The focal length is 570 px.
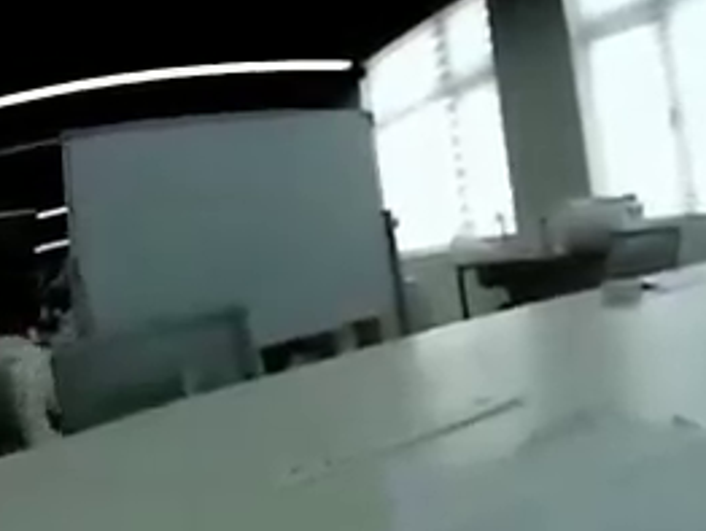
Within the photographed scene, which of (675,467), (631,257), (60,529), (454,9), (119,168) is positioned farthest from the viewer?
(454,9)

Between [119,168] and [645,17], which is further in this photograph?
[645,17]

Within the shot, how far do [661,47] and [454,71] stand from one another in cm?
168.8

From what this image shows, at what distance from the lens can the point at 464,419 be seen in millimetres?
584

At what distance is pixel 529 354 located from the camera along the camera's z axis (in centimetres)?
83.0

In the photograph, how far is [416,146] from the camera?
4.34 meters

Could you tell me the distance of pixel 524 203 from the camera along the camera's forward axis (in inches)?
132.44

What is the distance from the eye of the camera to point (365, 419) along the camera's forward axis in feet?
2.18

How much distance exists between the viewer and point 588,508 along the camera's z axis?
1.057 feet

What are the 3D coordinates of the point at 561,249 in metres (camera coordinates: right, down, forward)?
(1.010, -0.093, 2.643)

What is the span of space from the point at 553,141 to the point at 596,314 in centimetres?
225.6

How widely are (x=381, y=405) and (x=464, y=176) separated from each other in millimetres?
3332

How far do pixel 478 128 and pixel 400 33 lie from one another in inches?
50.03

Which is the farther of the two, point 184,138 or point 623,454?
point 184,138

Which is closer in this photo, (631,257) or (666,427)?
(666,427)

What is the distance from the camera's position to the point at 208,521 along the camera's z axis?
0.44 meters

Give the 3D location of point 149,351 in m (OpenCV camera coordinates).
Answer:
(-0.428, 0.156, 1.114)

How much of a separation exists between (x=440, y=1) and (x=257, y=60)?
153.1 cm

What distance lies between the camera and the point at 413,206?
175.53 inches

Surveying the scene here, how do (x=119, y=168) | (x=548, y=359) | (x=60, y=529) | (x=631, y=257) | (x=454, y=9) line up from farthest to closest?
(x=454, y=9) → (x=631, y=257) → (x=119, y=168) → (x=548, y=359) → (x=60, y=529)

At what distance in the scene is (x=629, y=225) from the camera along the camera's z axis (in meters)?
2.38

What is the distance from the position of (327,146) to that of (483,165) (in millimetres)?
2312

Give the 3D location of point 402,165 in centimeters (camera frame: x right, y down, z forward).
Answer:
(37.6, -80.2, 454.3)
